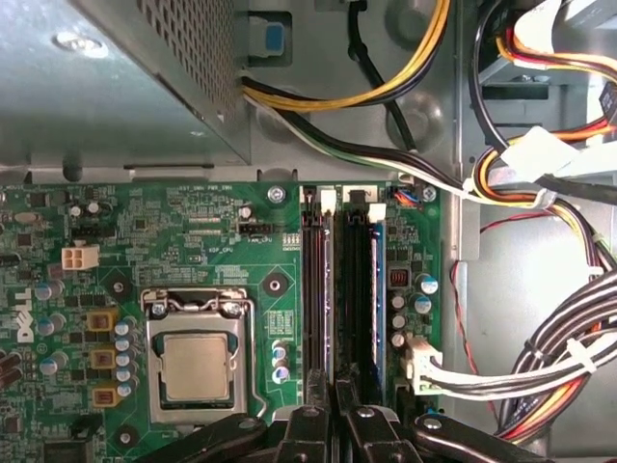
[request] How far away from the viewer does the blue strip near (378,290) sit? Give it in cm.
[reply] 16.6 centimeters
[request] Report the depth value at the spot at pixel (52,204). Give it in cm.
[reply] 18.1 centimeters
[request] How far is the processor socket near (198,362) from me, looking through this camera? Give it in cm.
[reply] 18.1 centimeters
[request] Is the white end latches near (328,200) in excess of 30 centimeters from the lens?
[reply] no
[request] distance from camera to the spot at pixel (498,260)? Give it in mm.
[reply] 202 millimeters
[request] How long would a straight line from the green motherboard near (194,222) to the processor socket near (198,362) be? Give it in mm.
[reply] 66 millimeters
